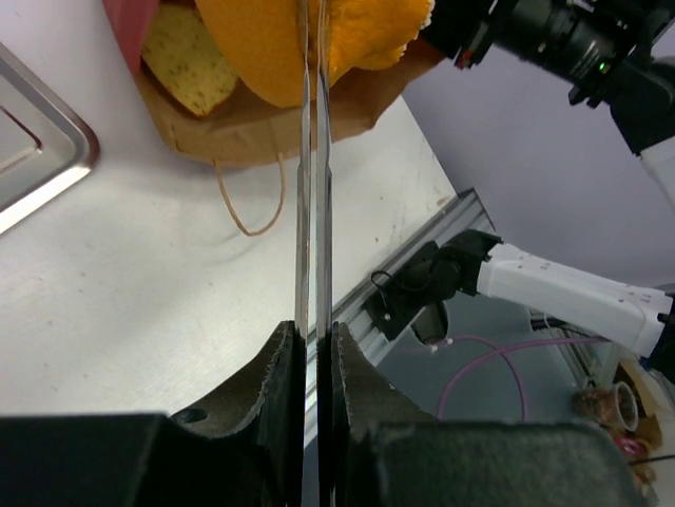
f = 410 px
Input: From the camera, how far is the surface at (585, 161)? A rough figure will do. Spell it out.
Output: sixty-nine centimetres
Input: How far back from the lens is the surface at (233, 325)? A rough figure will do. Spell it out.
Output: forty-six centimetres
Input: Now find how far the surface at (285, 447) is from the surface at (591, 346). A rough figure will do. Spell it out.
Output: one hundred twelve centimetres
